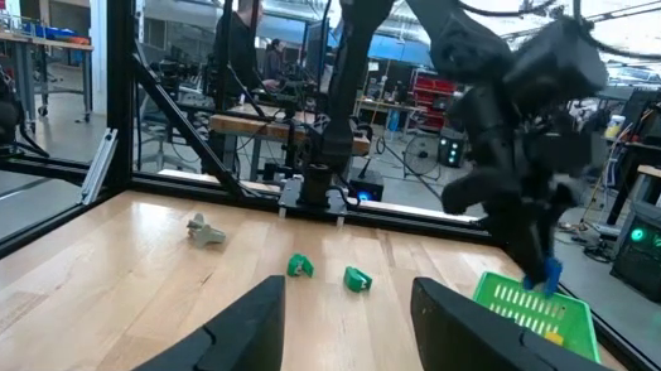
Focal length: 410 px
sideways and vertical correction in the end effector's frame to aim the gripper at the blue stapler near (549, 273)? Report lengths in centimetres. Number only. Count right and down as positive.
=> [21, 12]
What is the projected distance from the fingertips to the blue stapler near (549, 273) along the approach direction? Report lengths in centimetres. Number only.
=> 25
